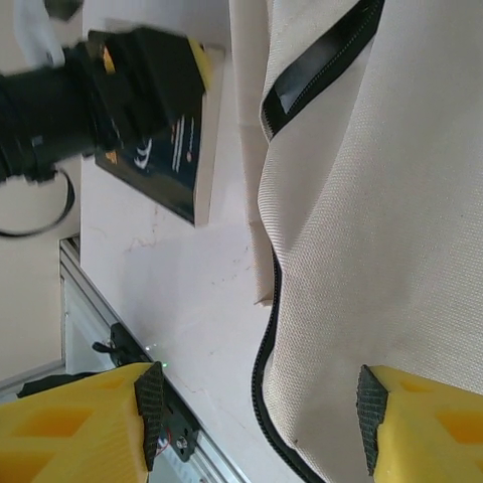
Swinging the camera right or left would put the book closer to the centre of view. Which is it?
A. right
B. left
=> B
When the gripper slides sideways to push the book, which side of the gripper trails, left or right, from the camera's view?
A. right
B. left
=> A
